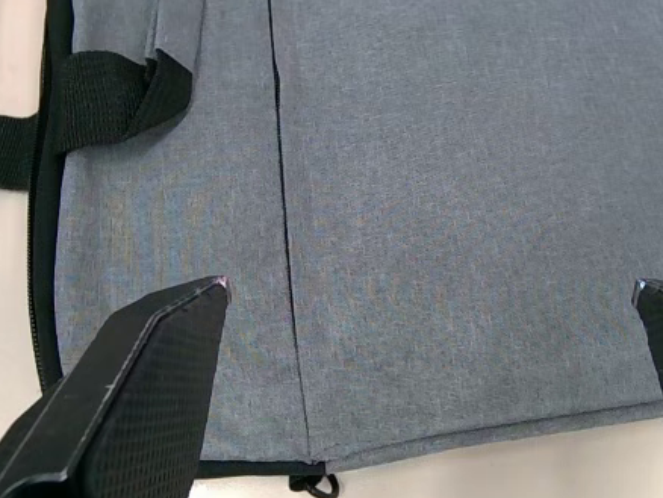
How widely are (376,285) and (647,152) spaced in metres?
0.110

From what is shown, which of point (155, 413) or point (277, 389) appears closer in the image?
point (155, 413)

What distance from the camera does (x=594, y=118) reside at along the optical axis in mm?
206

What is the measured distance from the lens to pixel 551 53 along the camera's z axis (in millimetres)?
218

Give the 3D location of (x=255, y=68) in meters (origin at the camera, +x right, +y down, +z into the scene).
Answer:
(-0.026, -0.063, 0.210)

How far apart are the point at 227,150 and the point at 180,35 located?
49 mm

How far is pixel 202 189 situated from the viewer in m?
0.195

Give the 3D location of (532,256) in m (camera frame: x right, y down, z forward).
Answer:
(0.063, 0.002, 0.181)

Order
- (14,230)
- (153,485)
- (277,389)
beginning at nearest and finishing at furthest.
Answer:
(153,485) < (277,389) < (14,230)

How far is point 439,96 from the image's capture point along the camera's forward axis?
0.207 meters

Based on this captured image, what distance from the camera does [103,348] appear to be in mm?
74

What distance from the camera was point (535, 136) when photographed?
201 mm

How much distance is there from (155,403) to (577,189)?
0.533 ft

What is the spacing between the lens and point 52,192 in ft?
0.654

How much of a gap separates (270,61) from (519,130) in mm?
92

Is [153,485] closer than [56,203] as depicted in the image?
Yes

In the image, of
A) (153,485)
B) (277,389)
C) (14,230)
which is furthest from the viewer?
(14,230)

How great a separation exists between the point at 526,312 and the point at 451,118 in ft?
0.237

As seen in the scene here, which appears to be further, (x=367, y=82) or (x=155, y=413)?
(x=367, y=82)

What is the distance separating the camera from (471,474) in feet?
0.590

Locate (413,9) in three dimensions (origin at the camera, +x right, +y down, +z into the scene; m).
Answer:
(0.032, -0.091, 0.223)

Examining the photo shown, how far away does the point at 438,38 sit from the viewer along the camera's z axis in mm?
218

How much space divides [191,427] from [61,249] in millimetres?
124
